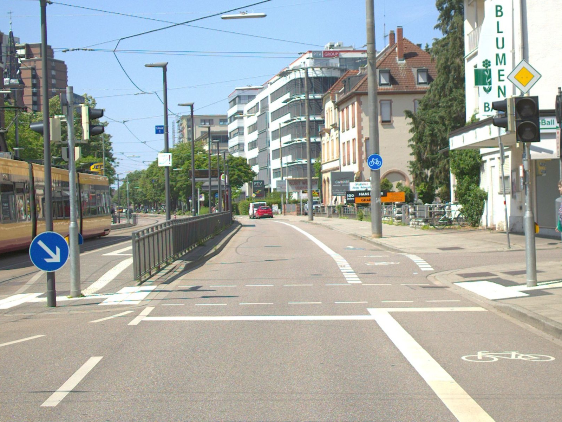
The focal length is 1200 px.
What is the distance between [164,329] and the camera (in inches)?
585

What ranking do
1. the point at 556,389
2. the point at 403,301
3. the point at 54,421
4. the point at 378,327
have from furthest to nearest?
1. the point at 403,301
2. the point at 378,327
3. the point at 556,389
4. the point at 54,421

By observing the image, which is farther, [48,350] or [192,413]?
[48,350]

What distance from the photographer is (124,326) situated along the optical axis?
1535cm

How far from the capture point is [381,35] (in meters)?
45.4

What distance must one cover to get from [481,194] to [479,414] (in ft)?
134

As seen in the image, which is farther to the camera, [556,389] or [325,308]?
[325,308]

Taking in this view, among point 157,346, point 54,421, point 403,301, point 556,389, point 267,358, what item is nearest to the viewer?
point 54,421

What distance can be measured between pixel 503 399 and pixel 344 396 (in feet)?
4.22

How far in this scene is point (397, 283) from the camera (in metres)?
22.4

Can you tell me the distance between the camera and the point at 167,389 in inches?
401

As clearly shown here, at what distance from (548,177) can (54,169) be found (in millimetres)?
18570

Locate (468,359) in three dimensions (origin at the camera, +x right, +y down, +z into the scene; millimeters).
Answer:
(1879, 1482, 12087)

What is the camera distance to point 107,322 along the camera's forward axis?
16.0m

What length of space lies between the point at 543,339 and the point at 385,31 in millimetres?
32920

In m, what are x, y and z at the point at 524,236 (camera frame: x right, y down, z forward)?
(7.99, 0.82, 39.54)

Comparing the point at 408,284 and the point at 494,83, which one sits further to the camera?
the point at 494,83

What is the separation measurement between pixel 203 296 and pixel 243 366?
8.34 m

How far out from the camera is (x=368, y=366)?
455 inches

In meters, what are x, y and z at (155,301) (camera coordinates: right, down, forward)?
(-1.98, 1.42, 19.03)

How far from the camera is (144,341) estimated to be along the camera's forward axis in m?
13.5

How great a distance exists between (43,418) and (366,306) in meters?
9.43

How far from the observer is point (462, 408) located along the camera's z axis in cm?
930
